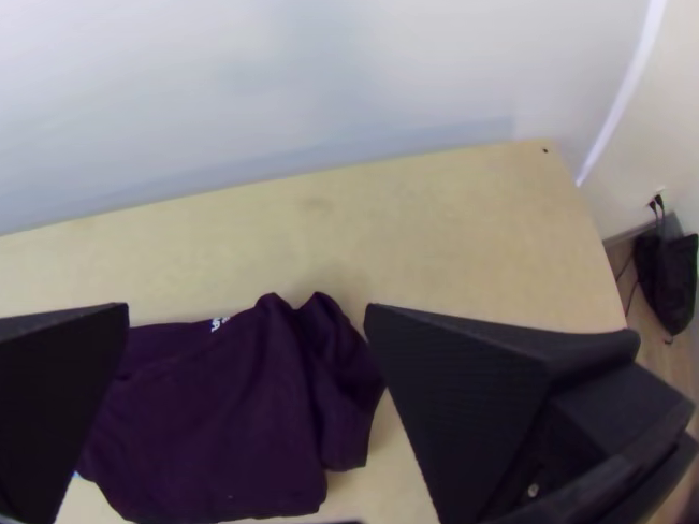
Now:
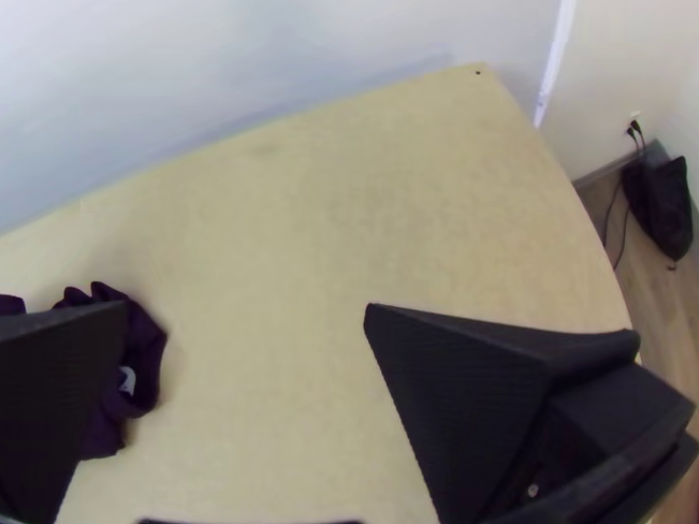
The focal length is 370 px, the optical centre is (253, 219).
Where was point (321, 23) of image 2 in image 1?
[395, 66]
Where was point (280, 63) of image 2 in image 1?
[341, 102]
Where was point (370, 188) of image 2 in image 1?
[428, 269]
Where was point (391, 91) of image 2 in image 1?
[458, 158]
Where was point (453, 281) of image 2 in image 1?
hidden
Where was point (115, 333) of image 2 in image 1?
on the gripper
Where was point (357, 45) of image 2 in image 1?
[425, 95]
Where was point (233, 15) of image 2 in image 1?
[303, 42]
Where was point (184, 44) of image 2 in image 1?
[240, 64]
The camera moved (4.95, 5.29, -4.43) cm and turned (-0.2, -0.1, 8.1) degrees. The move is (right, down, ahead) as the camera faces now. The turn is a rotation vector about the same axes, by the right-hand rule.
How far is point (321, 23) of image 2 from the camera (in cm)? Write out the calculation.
In image 1: (395, 66)
Lens distortion: too large to triangulate
Depth ≈ 41.9 cm
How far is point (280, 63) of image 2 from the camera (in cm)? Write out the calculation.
In image 1: (341, 102)
Lens distortion: too large to triangulate
Depth ≈ 46.6 cm
